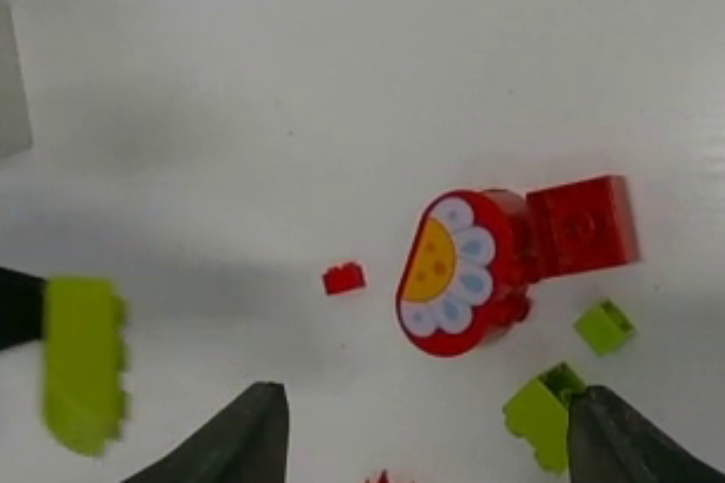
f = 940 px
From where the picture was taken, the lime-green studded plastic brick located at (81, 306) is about 28.2 centimetres away.
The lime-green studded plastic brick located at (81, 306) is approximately 2.4 centimetres in width.
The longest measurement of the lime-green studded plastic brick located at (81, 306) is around 5.3 centimetres.
